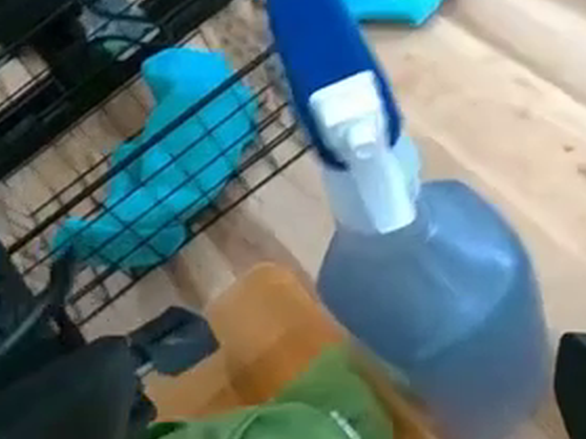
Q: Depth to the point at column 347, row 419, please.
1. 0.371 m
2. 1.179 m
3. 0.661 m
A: 1.
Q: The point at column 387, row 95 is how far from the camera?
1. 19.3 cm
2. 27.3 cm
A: 1.
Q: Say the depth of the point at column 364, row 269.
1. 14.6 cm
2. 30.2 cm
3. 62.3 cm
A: 2.
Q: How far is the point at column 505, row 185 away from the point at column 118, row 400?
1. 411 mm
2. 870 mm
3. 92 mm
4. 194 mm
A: 1.
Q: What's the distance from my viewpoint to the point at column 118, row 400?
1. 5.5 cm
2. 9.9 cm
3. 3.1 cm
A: 2.
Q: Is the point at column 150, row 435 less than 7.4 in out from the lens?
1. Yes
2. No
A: 2.
